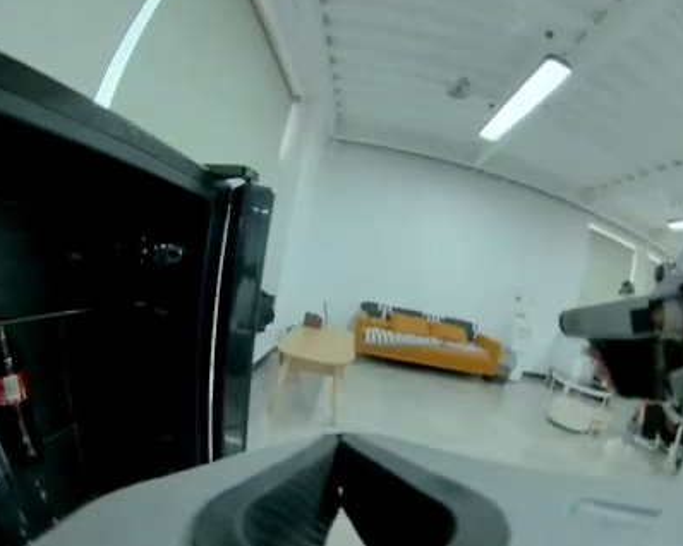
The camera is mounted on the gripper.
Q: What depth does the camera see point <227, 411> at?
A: 12.5 in.
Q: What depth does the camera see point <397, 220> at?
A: 130.6 in.
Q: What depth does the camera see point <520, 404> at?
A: 85.8 in.
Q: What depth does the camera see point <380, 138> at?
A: 126.8 in.
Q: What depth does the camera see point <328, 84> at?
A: 93.5 in.
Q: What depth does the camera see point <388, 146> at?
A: 127.9 in.
